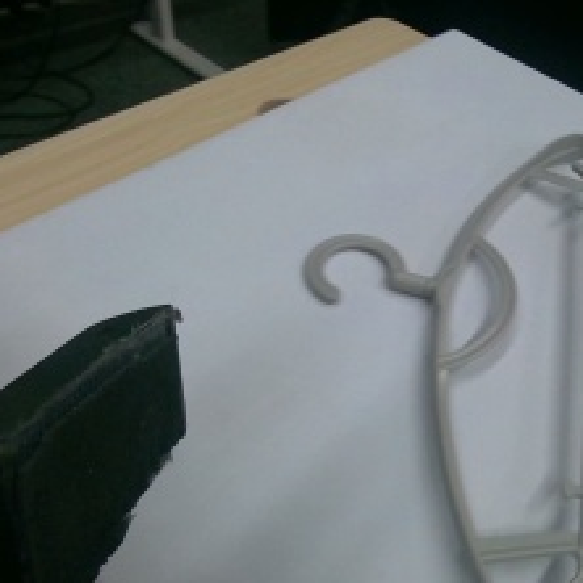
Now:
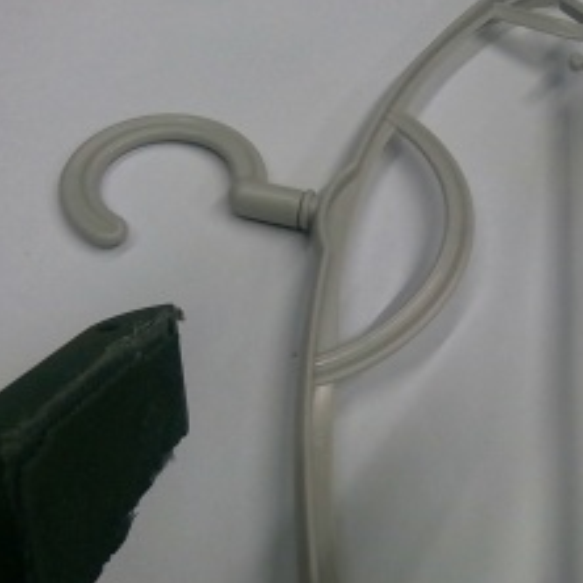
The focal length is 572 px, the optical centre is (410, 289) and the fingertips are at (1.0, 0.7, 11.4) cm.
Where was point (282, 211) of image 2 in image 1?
[416, 287]
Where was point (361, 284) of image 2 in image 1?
[457, 326]
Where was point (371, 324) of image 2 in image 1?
[465, 344]
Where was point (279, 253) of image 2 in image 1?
[414, 309]
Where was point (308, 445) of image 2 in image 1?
[437, 397]
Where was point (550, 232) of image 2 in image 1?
[560, 303]
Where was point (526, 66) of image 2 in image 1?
[550, 204]
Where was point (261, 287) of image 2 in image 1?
[407, 325]
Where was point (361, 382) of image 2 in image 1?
[461, 372]
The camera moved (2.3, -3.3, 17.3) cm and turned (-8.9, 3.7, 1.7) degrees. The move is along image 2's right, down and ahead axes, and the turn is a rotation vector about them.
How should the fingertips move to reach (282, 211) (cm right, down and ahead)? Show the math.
Same point in image 1: (416, 287)
Lens distortion: small
Without the rotation = (416, 287) rotated by (8.9, -3.7, -1.7) degrees = (377, 198)
Parallax in x = 377 − 282 = 95 px
Pixels from centre = 377 − 410 = -33 px
Depth = (focal length × move right − pixels from centre × move ahead) / parallax = (572 × 2.3 − (-33) × 17.3) / 95 = (1315.6 − (-570.9)) / 95 = 1886.5 / 95 = 19.9 cm
Right of the camera = (x − centre x) × depth / focal length = (282 − 410) × 19.9 / 572 = -4.5 cm
Down from the camera = (y − centre y) × depth / focal length = (211 − 289) × 19.9 / 572 = -2.7 cm
From the fingertips = (right, down, depth) − fingertips = (-4.5, -2.7, 19.9) − (1.0, 0.7, 11.4) = (-5.5, -3.4, 8.5) cm
Between the fingers? no
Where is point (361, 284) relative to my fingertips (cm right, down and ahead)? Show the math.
Same point in image 1: (457, 326)
Lens distortion: small
Without the rotation = (457, 326) rotated by (8.9, -3.7, -1.7) degrees = (420, 236)
Parallax in x = 420 − 361 = 59 px
Pixels from centre = 420 − 410 = 10 px
Depth = (focal length × move right − pixels from centre × move ahead) / parallax = (572 × 2.3 − 10 × 17.3) / 59 = (1315.6 − 173) / 59 = 1142.6 / 59 = 19.4 cm
Right of the camera = (x − centre x) × depth / focal length = (361 − 410) × 19.4 / 572 = -1.7 cm
Down from the camera = (y − centre y) × depth / focal length = (284 − 289) × 19.4 / 572 = -0.2 cm
From the fingertips = (right, down, depth) − fingertips = (-1.7, -0.2, 19.4) − (1.0, 0.7, 11.4) = (-2.7, -0.9, 8.0) cm
Between the fingers? no
